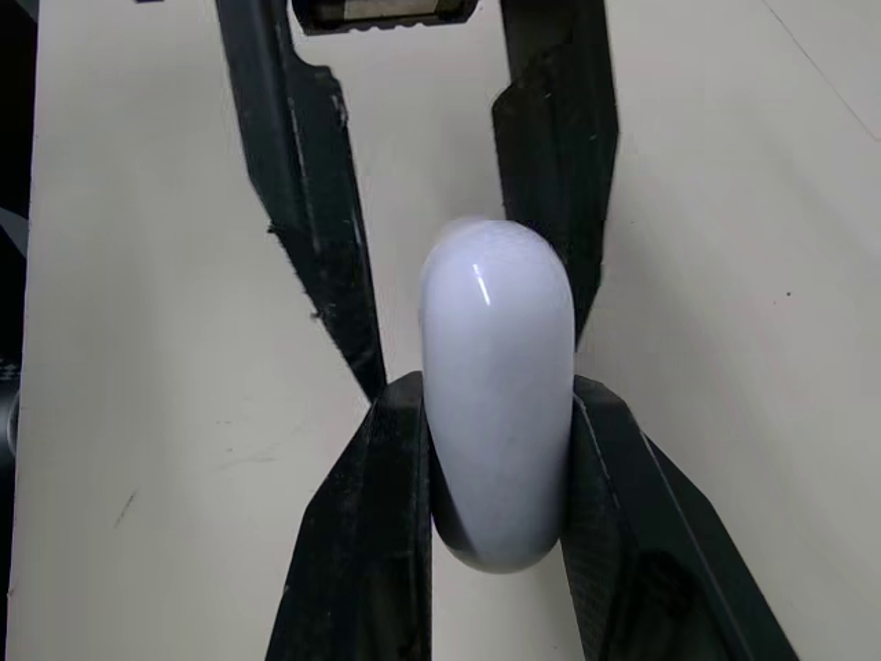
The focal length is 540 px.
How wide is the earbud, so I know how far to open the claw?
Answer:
It's about 1.9 centimeters across.
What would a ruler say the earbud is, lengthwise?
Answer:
I'd guess 4.8 centimeters.
